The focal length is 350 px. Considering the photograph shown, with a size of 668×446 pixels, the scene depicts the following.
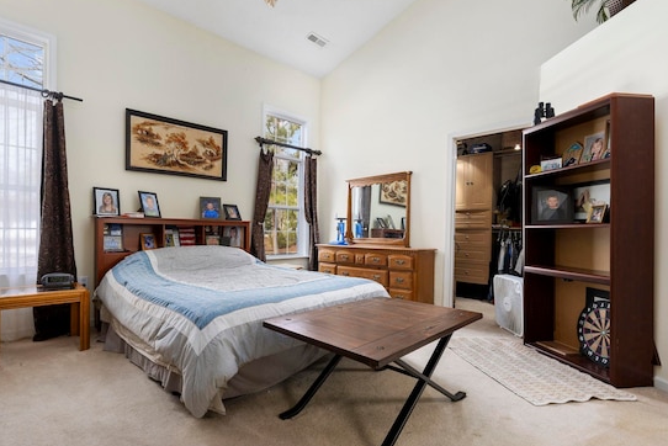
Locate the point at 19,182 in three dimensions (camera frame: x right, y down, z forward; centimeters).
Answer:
(-275, -35, 288)

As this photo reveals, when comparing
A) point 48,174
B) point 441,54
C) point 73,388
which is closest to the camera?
point 73,388

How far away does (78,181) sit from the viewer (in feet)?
10.6

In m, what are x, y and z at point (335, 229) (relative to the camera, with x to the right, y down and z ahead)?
(0.01, 0.11, 5.28)

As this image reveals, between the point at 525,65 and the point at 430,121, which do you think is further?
the point at 430,121

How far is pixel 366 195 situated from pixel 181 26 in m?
3.02

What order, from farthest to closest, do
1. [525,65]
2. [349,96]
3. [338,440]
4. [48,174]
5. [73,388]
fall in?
1. [349,96]
2. [525,65]
3. [48,174]
4. [73,388]
5. [338,440]

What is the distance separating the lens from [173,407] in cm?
182

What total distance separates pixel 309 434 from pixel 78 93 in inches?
142

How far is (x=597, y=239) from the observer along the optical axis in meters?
2.79

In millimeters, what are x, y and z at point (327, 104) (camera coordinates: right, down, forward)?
(-122, -1842, 5468)

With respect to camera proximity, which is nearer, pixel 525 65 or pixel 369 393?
pixel 369 393

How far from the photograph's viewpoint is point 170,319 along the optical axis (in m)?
1.91

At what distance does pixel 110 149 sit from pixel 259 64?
228 cm

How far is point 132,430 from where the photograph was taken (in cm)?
160

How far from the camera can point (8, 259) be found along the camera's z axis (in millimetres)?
2815

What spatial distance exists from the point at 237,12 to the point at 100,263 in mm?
3089

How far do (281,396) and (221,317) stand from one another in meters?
0.65

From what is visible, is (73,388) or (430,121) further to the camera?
(430,121)

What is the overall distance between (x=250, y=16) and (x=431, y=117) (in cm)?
242

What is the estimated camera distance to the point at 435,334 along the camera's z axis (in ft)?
5.43

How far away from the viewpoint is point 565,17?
330 centimetres

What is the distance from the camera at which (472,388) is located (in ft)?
7.22
